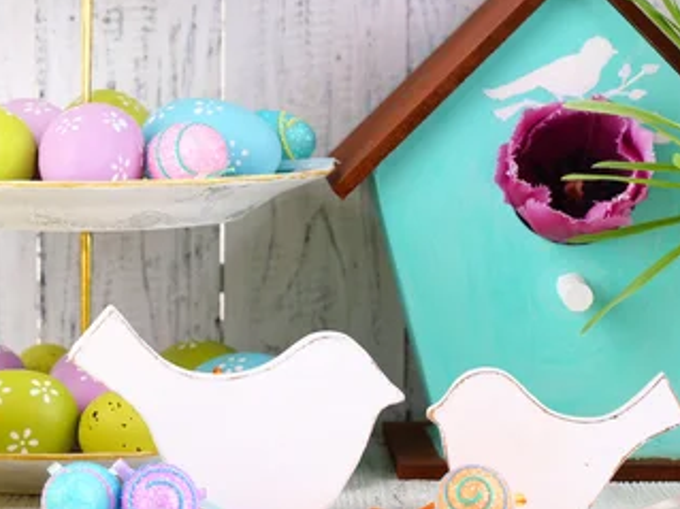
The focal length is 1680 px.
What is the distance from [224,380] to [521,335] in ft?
0.89

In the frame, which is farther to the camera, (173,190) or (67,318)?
(67,318)

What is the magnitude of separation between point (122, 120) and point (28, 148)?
0.06 meters

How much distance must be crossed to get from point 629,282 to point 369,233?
252 millimetres

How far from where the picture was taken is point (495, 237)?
1.19 meters

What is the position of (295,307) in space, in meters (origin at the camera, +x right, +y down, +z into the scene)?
(-0.04, 0.04, 1.37)

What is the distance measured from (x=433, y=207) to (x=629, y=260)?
143 mm

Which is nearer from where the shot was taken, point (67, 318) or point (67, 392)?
point (67, 392)

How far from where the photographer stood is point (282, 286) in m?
1.36

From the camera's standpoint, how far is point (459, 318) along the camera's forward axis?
1.20 metres

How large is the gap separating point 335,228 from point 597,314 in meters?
0.27

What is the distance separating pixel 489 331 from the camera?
120 centimetres

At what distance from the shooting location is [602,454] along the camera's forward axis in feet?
3.35

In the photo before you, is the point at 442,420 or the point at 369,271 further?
the point at 369,271

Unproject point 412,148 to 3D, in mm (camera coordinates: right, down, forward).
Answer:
(51, -75, 1184)

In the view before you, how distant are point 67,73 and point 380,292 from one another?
308 millimetres

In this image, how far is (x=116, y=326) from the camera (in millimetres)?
1011

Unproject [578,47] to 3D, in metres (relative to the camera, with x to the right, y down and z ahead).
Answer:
(0.17, -0.15, 1.19)

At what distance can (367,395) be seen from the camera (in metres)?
1.02

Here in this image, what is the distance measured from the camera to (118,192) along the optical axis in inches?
40.9

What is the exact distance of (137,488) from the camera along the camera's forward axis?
99 centimetres
